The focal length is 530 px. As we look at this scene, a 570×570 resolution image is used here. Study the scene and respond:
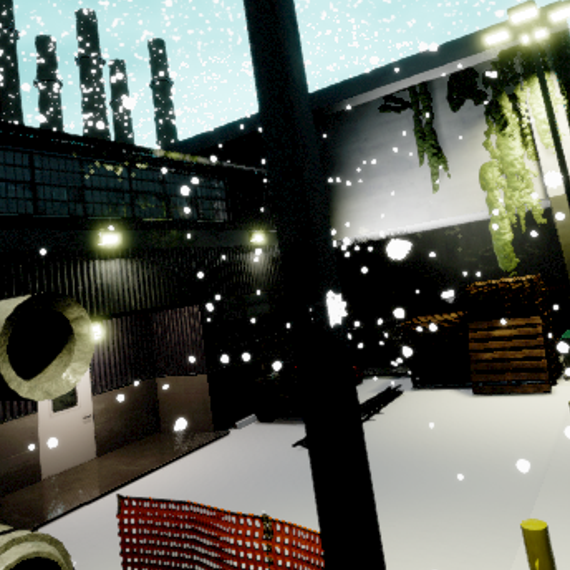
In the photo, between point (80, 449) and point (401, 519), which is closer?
point (401, 519)

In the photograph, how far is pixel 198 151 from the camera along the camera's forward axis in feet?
75.6

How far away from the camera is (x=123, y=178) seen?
13504mm

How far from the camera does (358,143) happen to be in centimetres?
1974

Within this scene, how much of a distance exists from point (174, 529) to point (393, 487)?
4.11m

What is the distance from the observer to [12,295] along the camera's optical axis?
35.5 ft

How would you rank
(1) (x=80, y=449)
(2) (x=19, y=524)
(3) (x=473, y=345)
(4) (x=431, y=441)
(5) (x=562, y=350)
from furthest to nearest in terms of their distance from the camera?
1. (3) (x=473, y=345)
2. (1) (x=80, y=449)
3. (4) (x=431, y=441)
4. (2) (x=19, y=524)
5. (5) (x=562, y=350)

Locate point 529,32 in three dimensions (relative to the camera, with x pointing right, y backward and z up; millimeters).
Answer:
(6963, -13903, 7174)

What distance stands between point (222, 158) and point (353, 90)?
24.3 ft

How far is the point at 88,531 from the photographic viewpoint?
10.0 m

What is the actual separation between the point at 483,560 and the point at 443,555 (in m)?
0.49

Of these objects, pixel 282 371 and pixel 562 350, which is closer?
pixel 562 350

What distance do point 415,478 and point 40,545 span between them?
6666 mm

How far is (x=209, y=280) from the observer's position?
51.2 ft

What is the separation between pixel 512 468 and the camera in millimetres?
9632

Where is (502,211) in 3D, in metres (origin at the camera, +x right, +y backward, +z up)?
(7.17, -17.10, 2.50)

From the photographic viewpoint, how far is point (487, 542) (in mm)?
7424

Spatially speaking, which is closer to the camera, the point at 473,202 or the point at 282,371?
the point at 282,371

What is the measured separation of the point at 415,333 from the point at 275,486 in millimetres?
8078

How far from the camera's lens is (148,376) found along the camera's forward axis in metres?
16.1

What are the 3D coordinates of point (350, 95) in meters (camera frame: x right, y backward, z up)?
(2.45, -18.66, 7.07)

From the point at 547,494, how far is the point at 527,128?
1220 centimetres

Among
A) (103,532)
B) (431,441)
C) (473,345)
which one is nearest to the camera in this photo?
(103,532)
